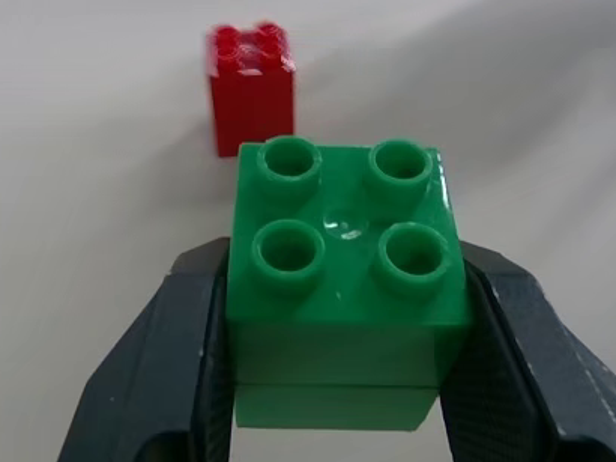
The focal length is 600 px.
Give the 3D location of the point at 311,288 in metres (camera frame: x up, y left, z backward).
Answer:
(-0.007, 0.000, -0.077)

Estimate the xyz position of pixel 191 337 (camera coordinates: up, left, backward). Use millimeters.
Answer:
(-12, 13, -68)

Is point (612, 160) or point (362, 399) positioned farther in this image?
point (612, 160)

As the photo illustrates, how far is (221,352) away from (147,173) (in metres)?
0.183

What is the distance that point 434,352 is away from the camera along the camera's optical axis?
81 millimetres

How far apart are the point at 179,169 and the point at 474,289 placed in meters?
0.187

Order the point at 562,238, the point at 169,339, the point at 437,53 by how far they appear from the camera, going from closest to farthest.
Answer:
the point at 169,339 → the point at 562,238 → the point at 437,53

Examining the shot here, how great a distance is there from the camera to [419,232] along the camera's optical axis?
8.0 cm

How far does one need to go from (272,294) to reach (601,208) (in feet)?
0.641

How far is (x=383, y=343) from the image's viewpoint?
0.259ft

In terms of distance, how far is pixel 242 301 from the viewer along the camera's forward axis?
0.249 feet

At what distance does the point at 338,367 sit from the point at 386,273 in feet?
0.058

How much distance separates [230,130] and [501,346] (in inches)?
7.46

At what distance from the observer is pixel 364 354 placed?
8.1cm

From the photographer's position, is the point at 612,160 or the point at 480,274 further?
the point at 612,160

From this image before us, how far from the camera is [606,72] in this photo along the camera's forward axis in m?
0.296

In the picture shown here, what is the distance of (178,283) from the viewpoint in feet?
0.254

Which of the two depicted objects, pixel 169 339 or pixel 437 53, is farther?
pixel 437 53

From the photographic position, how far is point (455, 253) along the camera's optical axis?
0.082 metres

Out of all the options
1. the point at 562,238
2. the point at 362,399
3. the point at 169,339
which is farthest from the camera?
the point at 562,238

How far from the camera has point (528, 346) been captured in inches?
2.65

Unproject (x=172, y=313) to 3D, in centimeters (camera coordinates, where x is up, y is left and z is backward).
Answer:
(-1.0, 1.6, -7.1)
